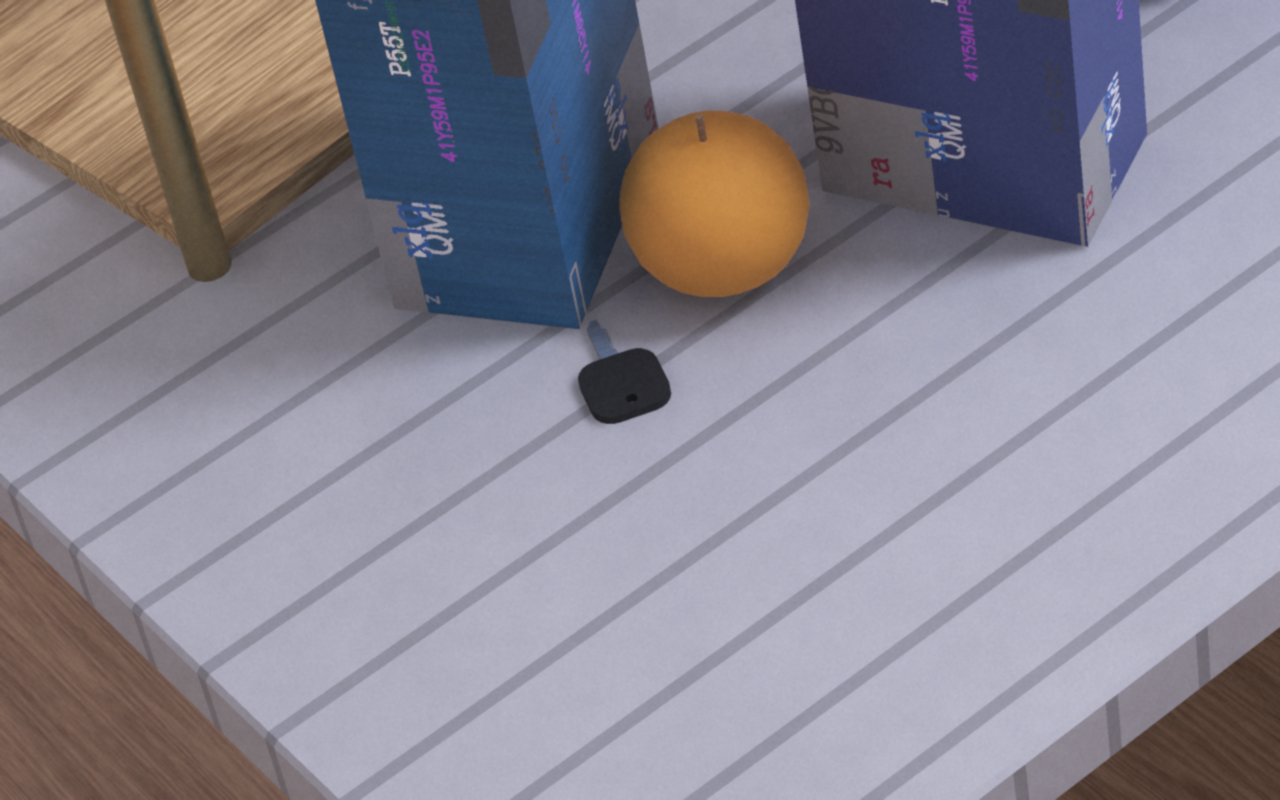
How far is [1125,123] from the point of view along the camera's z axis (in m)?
1.336

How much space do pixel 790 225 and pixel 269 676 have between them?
0.748ft

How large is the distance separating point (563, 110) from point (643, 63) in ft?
0.275

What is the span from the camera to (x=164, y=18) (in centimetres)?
146.3

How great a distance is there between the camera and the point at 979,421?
1.280m

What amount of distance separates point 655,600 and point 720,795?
82mm

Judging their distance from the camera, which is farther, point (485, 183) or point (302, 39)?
point (302, 39)

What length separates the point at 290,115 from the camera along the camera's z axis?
1416 millimetres

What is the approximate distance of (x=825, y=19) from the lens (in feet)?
4.279

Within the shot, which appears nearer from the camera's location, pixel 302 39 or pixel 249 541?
pixel 249 541

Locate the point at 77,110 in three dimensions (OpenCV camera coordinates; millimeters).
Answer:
(-203, -104, 1434)

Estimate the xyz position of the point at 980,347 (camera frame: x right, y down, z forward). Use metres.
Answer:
(0.112, -0.017, 1.303)

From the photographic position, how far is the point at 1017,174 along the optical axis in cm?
131.7

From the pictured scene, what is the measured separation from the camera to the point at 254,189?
1.391 metres

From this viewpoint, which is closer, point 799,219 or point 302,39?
point 799,219

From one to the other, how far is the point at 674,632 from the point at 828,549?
2.24 inches

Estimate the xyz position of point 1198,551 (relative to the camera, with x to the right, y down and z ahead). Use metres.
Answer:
(0.173, 0.047, 1.229)

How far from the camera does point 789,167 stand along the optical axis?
4.298ft

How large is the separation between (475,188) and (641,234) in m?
0.057

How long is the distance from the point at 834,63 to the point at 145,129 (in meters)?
0.231

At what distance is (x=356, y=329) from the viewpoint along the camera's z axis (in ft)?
4.430
